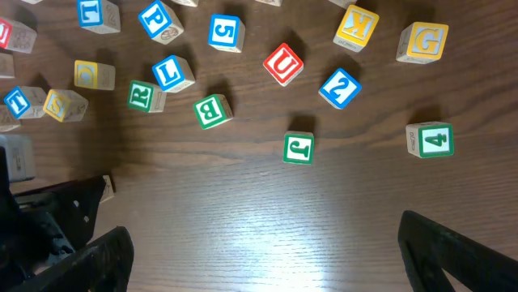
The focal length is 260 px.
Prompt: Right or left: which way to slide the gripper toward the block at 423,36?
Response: right

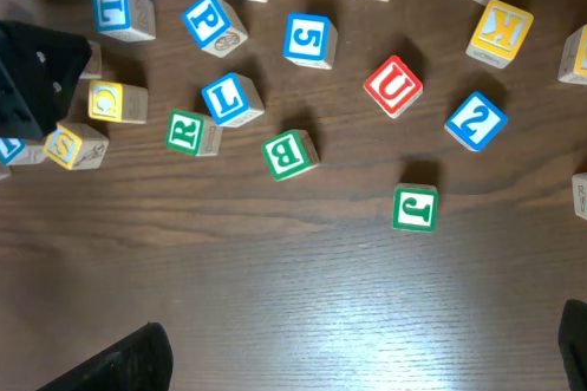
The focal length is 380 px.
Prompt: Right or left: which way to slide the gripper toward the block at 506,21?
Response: right

